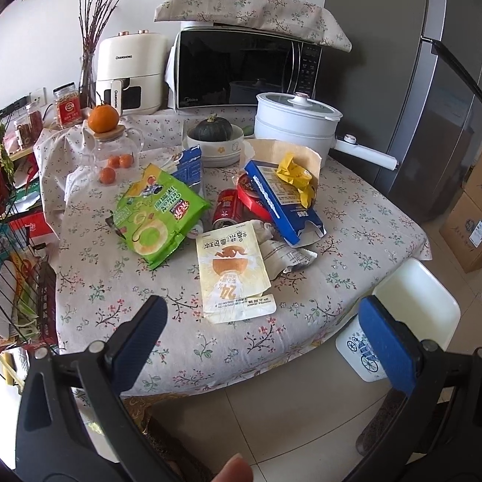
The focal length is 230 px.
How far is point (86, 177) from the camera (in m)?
0.460
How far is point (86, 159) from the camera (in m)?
0.399
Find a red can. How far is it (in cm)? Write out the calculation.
Location: (229, 208)
Edge pixels: (215, 209), (242, 209)
Size in pixels = 242 - 215 = 27 px
Physical size ≈ 4.5 cm
Distance = focal length * physical size / size in pixels = 230 * 4.5 / 27 = 38.3 cm
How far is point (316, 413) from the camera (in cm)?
42.8
